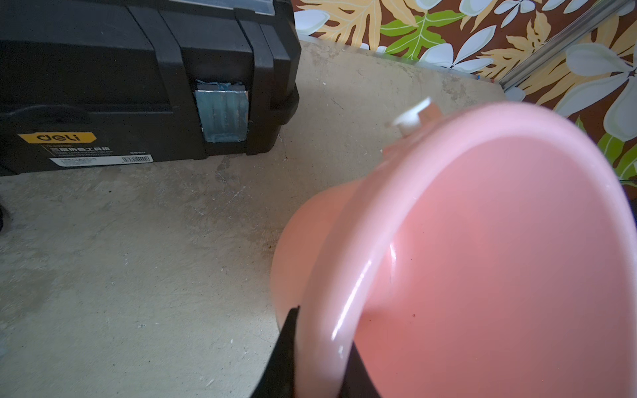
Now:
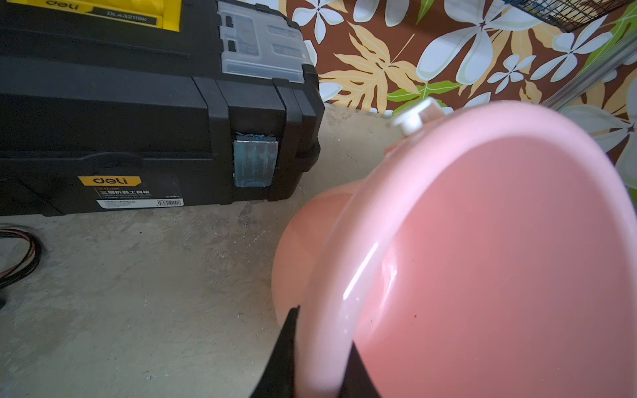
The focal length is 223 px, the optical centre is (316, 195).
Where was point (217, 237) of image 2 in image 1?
[194, 194]
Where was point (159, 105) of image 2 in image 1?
[90, 46]
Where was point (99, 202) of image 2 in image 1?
[53, 160]
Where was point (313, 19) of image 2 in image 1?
out of view
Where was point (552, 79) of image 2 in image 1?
[566, 10]
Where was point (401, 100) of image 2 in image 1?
[396, 35]
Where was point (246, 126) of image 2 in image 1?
[207, 73]
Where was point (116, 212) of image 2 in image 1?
[79, 169]
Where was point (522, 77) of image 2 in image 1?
[533, 6]
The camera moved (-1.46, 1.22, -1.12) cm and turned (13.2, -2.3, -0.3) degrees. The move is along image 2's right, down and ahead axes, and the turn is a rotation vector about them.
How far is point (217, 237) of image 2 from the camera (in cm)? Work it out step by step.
Same point in image 1: (194, 194)
Lens distortion: small
Without the rotation = (194, 194) rotated by (-13.2, 2.3, 0.3) degrees = (202, 245)
Disparity in x = 202 - 217 = -15 px
Pixels from centre = 202 - 316 = -114 px
Depth = (focal length × move right - pixels from centre × move ahead) / disparity = (223 × (-1.46) - (-114) × (-1.12)) / (-15) = (-325.58 - 127.68) / (-15) = -453.26 / (-15) = 30.2 cm
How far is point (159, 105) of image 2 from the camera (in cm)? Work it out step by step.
Same point in image 1: (90, 46)
Lens distortion: small, but non-square pixels can throw off triangulation
Depth ≈ 18.1 cm
